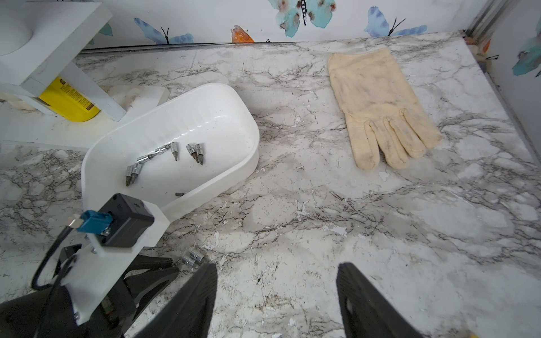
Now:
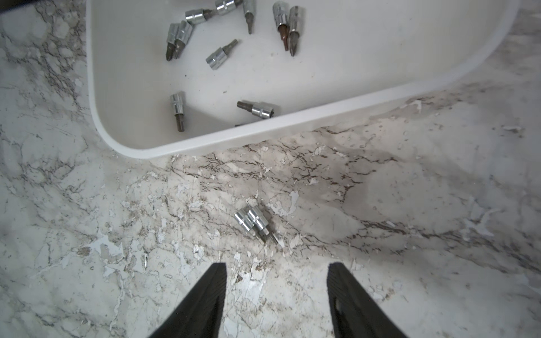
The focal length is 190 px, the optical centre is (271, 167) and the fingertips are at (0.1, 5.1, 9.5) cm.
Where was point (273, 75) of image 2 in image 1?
[192, 176]
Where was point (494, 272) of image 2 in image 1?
[315, 230]
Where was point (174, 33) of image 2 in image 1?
[130, 170]
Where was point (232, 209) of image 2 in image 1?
[180, 259]
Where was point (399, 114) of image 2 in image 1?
[257, 175]
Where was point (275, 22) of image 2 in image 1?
[189, 152]
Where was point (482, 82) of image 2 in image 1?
[284, 153]
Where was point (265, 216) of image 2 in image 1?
[202, 253]
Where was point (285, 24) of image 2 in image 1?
[194, 152]
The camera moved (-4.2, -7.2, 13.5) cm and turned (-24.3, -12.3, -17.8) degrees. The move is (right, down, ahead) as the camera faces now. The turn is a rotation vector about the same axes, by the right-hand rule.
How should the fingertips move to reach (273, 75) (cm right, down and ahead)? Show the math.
Same point in image 1: (192, 176)
Lens distortion: small
With the camera's turn undone = (192, 176) rotated by (24.3, 12.3, 17.8) degrees = (245, 75)
Disparity in x = 245 - 273 = -28 px
Pixels from centre = 245 - 271 = -26 px
Depth = (focal length * move right - pixels from centre * move ahead) / disparity = (190 * (-4.2) - (-26) * 13.5) / (-28) = (-798 - (-351)) / (-28) = -447 / (-28) = 16.0 cm
Right of the camera ≈ 0.1 cm
Down from the camera ≈ -7.3 cm
Offset = (right, down, depth) - fingertips = (0.1, -7.3, 16.0) - (0.1, 5.1, 9.5) = (0.0, -12.4, 6.5) cm
Between the fingers? no
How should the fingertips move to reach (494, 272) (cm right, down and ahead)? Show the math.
Same point in image 1: (315, 230)
Lens distortion: small
With the camera's turn undone = (315, 230) rotated by (24.3, 12.3, 17.8) degrees = (347, 166)
Disparity in x = 347 - 494 = -147 px
Pixels from centre = 347 - 271 = 76 px
Depth = (focal length * move right - pixels from centre * move ahead) / disparity = (190 * (-4.2) - 76 * 13.5) / (-147) = (-798 - 1026) / (-147) = -1824 / (-147) = 12.4 cm
Right of the camera ≈ 14.6 cm
Down from the camera ≈ 6.5 cm
Offset = (right, down, depth) - fingertips = (14.6, 6.5, 12.4) - (0.1, 5.1, 9.5) = (14.5, 1.4, 2.9) cm
Between the fingers? no
